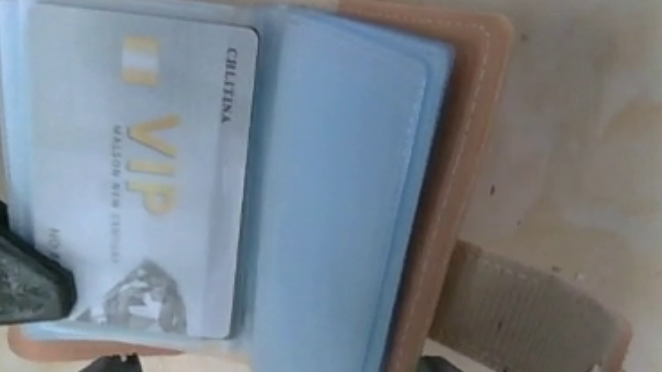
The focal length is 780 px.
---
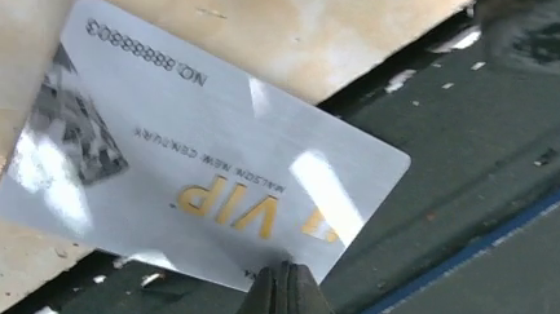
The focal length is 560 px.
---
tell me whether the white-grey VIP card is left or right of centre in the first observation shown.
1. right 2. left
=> 2. left
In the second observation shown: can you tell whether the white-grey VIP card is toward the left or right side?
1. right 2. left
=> 2. left
